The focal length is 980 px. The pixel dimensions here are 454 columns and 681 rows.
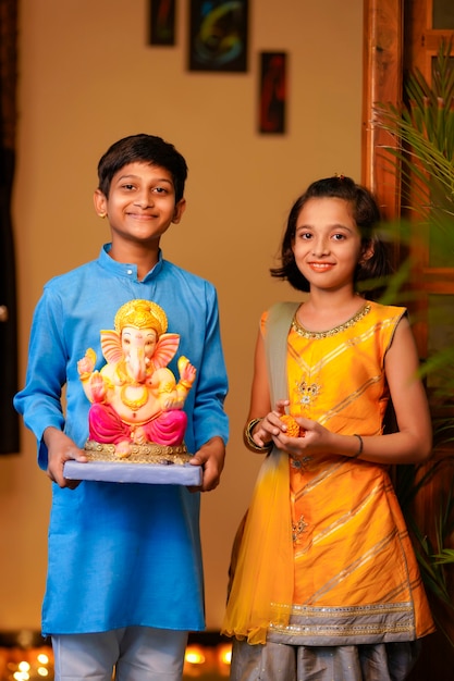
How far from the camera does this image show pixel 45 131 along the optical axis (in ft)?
13.5

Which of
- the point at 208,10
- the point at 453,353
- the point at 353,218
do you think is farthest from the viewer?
the point at 208,10

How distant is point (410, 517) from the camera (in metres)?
2.73

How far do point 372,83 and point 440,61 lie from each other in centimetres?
35

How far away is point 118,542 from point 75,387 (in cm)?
35

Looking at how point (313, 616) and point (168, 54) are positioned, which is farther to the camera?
point (168, 54)

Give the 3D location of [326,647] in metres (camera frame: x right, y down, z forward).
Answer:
(0.23, 0.70, 2.25)

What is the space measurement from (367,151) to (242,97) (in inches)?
54.1

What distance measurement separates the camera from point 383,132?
282 centimetres

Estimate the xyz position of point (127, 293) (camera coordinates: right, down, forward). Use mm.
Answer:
(-222, -106, 2201)

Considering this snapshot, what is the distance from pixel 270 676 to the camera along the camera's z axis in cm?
223

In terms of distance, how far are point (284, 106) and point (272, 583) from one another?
93.8 inches

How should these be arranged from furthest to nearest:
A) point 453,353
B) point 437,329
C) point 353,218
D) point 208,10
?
point 208,10
point 437,329
point 353,218
point 453,353

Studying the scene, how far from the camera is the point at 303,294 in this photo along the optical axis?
397 cm

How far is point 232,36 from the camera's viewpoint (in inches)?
161

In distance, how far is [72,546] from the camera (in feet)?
6.93

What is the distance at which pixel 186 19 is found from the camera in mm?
4094

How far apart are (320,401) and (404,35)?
4.03ft

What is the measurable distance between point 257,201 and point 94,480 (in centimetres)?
228

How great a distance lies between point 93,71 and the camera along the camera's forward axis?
4094mm

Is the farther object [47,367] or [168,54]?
[168,54]

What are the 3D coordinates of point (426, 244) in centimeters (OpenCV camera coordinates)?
(46, -22, 227)

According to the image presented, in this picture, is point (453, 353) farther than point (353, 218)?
No
